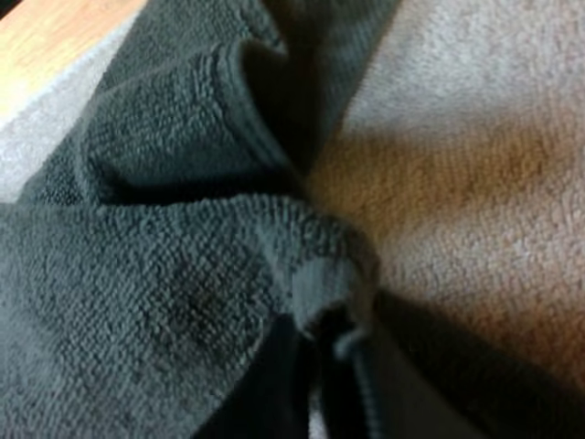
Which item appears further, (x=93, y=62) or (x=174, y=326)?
(x=93, y=62)

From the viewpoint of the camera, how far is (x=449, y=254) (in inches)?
5.80

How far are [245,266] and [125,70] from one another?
0.086 m

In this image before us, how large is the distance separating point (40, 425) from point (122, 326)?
4.2 cm

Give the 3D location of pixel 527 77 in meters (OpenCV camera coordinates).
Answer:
(0.062, -0.041, 0.152)

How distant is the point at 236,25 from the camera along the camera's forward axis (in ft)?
0.542

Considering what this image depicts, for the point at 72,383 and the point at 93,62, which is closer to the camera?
the point at 72,383

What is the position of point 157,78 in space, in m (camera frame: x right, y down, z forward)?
(-0.037, -0.039, 0.146)

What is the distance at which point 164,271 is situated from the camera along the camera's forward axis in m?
0.144

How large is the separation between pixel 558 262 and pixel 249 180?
0.275 ft

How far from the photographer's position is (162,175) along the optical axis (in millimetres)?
151

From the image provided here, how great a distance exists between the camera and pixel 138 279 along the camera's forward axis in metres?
0.148

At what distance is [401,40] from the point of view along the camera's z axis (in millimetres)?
157

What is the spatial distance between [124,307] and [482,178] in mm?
104

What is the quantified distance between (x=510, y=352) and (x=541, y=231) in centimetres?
3.5

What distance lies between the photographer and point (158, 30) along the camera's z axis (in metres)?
0.176

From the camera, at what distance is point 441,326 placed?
0.460ft

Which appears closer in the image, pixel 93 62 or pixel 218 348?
pixel 218 348

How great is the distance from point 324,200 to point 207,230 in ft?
0.125

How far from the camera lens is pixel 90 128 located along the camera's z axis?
15.4 centimetres

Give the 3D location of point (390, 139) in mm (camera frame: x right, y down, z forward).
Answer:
(25, -25, 155)
